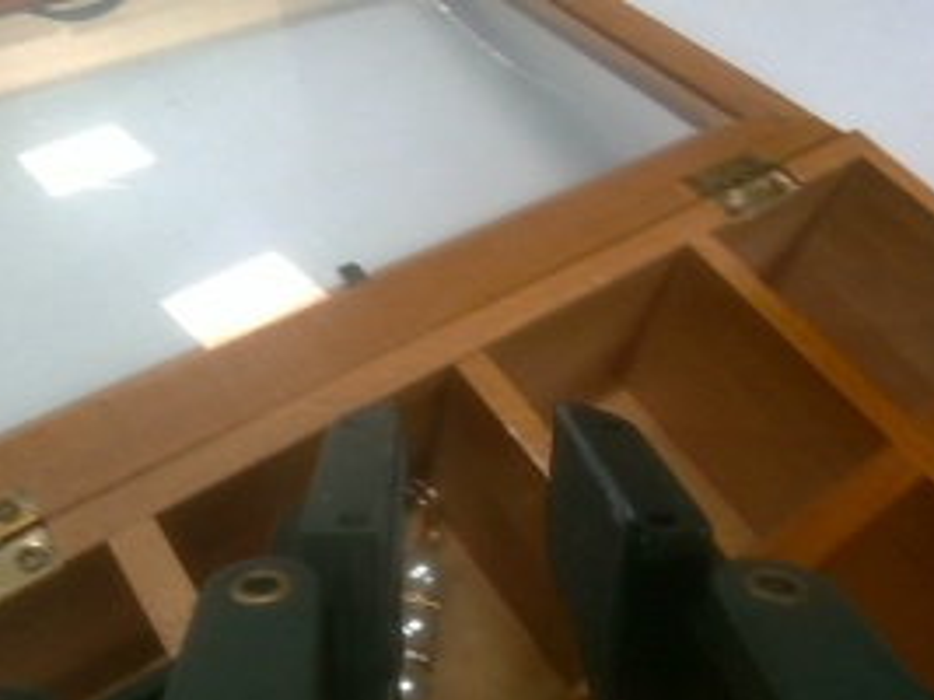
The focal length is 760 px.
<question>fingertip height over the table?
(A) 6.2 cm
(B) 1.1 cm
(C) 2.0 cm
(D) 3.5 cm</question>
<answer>A</answer>
